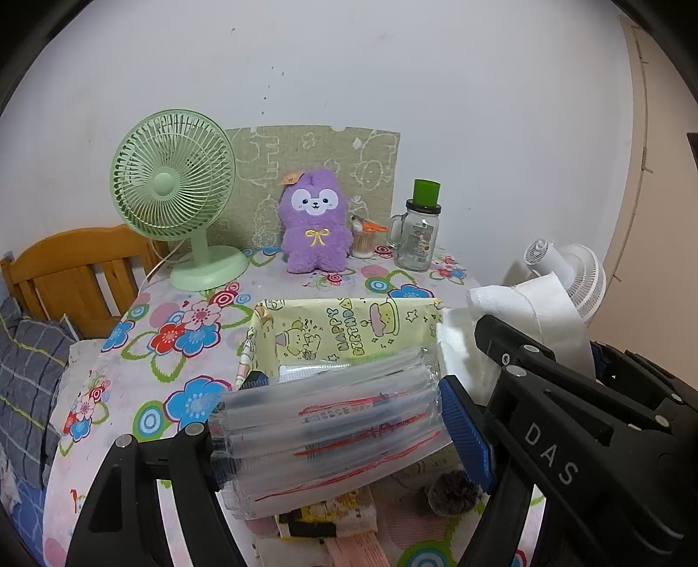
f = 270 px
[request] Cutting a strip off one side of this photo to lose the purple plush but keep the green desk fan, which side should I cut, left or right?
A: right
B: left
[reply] A
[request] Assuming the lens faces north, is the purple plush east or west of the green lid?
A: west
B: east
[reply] A
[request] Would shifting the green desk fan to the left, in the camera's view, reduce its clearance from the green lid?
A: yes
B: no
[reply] B
